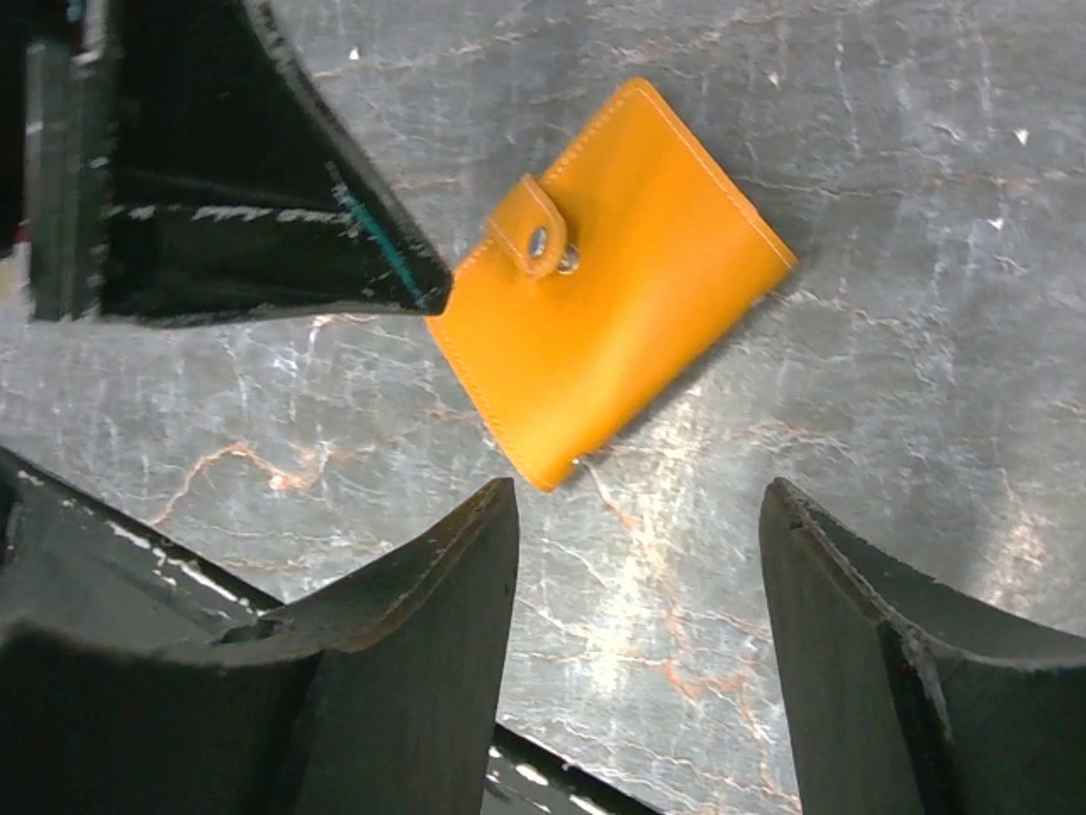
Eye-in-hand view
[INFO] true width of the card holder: 10 cm
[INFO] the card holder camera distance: 21 cm
